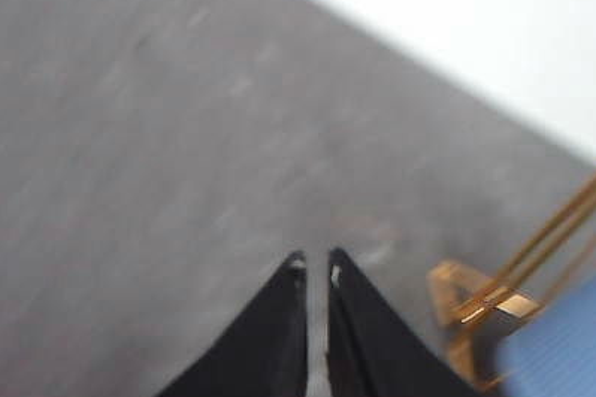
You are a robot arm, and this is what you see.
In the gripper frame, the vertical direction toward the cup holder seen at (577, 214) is down.
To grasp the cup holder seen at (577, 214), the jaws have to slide right.
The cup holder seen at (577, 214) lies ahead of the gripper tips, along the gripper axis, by 21.9 cm.
